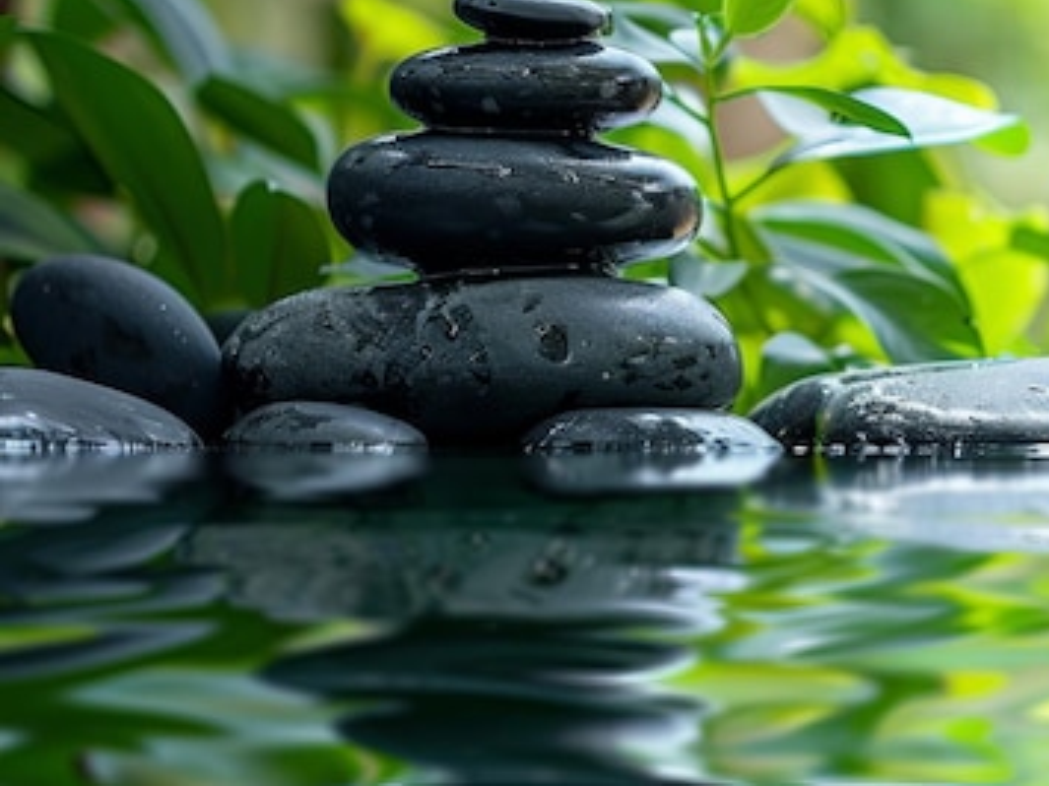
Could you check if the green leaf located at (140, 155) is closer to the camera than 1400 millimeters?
yes
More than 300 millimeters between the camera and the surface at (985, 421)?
yes
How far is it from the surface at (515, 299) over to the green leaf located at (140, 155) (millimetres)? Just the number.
163
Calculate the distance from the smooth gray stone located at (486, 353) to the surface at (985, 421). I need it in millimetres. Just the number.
104
